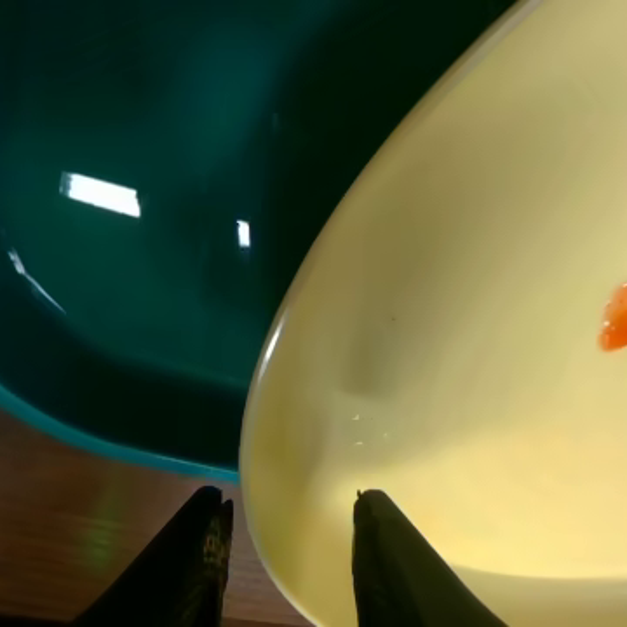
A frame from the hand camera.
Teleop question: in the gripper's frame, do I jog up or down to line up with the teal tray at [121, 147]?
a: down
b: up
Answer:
b
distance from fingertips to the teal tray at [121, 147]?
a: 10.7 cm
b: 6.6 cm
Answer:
b
